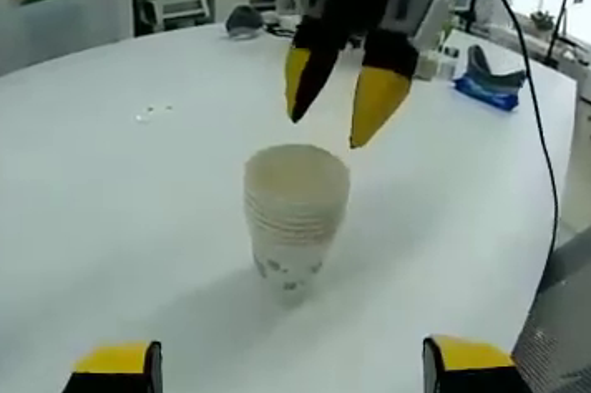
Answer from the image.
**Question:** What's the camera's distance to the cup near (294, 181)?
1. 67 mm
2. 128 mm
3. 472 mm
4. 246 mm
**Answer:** 4

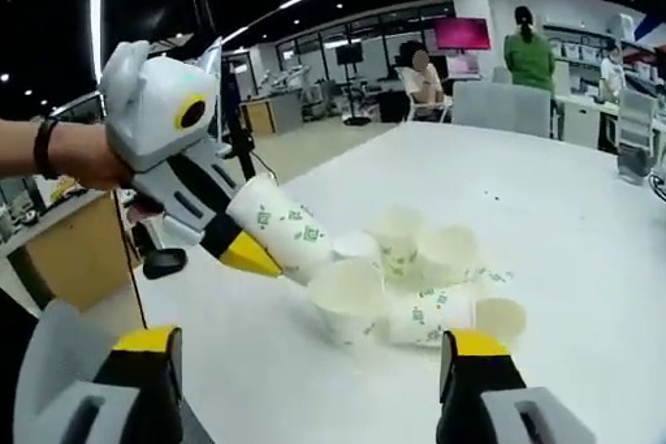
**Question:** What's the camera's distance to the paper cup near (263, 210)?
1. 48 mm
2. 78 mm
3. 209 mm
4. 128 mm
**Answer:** 3

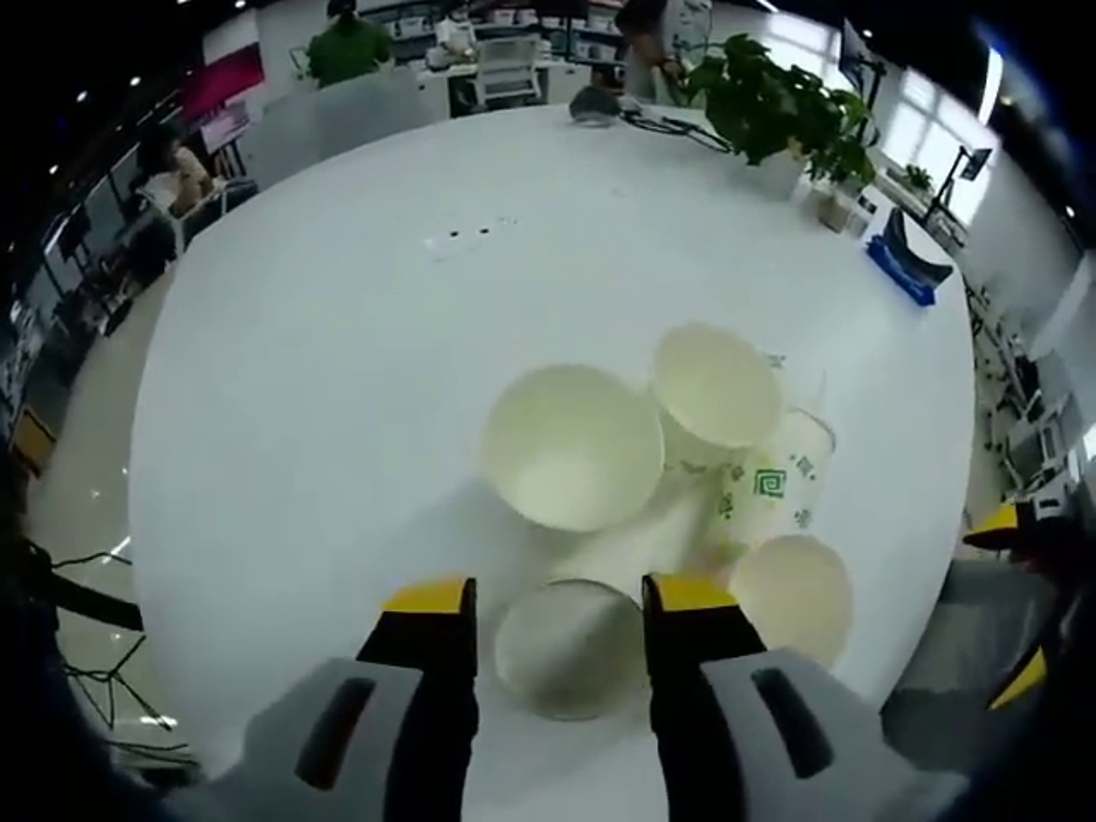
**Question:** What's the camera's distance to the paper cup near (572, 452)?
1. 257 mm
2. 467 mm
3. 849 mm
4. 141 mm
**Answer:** 4

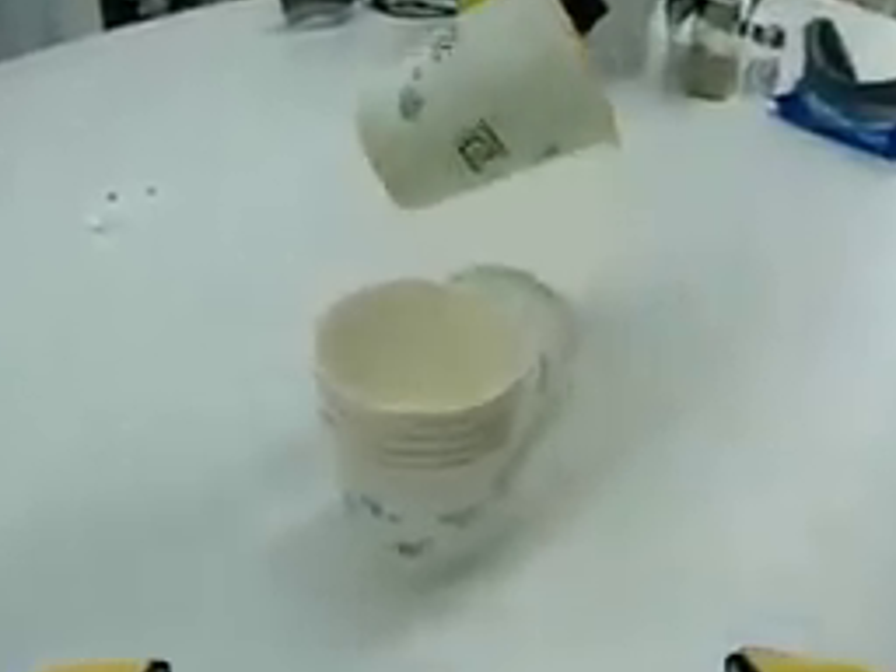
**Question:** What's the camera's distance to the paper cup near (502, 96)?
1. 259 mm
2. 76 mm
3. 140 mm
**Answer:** 1

